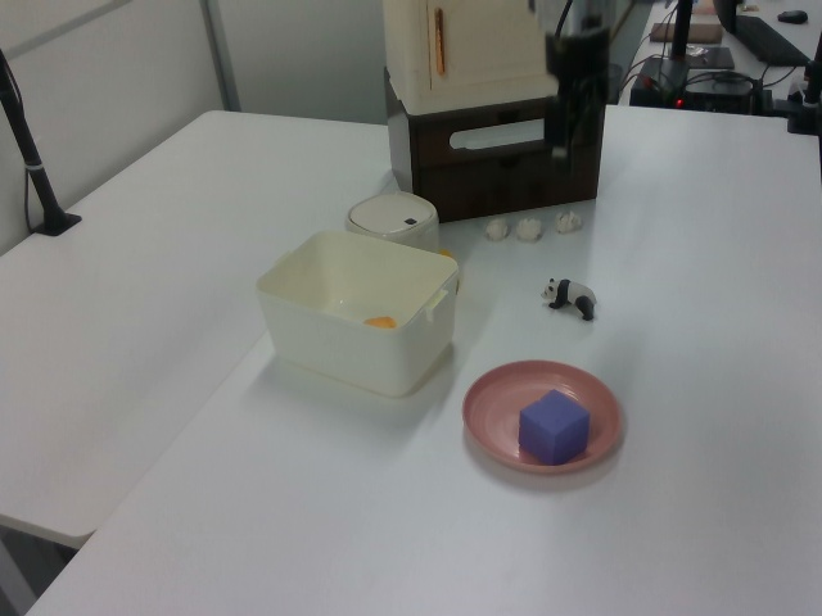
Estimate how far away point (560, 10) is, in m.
0.87
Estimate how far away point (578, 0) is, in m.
0.86
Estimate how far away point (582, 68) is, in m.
0.91
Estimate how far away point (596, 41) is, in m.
0.90
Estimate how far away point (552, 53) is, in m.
0.91
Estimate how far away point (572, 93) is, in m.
0.93
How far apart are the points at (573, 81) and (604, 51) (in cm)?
4.8
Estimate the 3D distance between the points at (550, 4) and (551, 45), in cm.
5.0
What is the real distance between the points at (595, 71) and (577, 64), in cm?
2.4
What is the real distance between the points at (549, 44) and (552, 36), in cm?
1.7
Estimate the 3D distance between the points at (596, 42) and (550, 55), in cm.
5.5
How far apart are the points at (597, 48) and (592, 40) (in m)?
0.01
